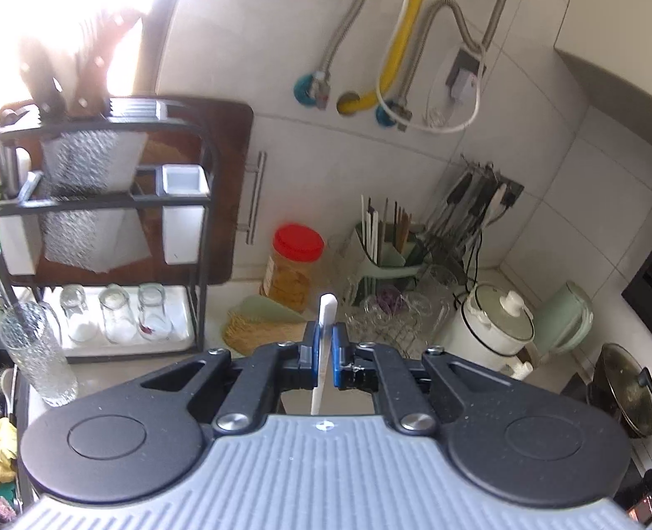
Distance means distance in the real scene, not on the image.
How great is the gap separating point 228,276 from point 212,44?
36.9 cm

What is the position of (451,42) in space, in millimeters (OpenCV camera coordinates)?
(236, -418, 440)

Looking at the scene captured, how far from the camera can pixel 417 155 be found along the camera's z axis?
60.7cm

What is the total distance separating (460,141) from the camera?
626mm

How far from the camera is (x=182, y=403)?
63mm

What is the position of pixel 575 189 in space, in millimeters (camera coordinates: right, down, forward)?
(919, -271, 845)

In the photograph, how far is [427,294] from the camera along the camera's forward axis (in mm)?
634

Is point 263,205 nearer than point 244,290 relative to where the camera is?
Yes

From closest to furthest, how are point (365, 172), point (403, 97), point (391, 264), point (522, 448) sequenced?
point (522, 448), point (403, 97), point (365, 172), point (391, 264)

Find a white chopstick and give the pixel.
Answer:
(322, 349)

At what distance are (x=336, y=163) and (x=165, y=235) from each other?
33.4 centimetres

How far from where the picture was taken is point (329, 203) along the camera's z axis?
1.970ft

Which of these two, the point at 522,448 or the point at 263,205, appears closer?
the point at 522,448

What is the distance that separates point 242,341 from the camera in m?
0.47

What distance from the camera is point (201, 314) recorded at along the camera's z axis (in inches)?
16.54

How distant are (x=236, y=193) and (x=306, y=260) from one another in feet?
0.56

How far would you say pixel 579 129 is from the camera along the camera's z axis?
0.79m

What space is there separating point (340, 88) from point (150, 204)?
0.35 metres
